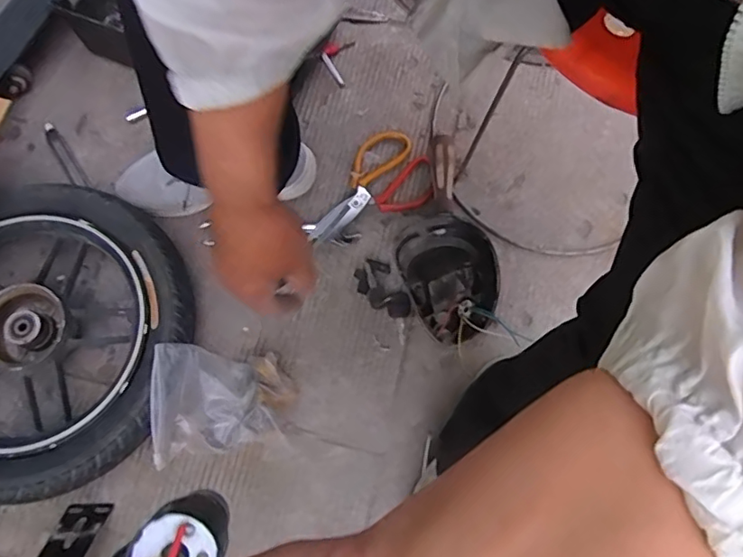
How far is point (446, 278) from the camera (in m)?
0.634
